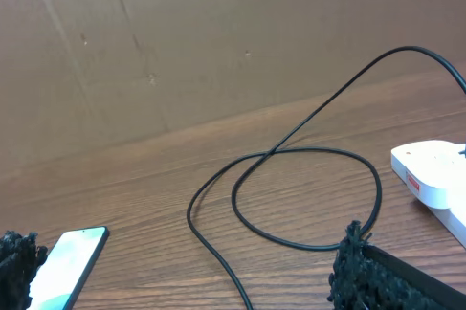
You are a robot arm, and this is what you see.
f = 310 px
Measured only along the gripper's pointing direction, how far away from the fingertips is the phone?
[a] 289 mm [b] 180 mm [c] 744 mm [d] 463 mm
b
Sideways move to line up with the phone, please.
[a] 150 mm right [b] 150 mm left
b
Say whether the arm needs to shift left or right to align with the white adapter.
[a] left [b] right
b
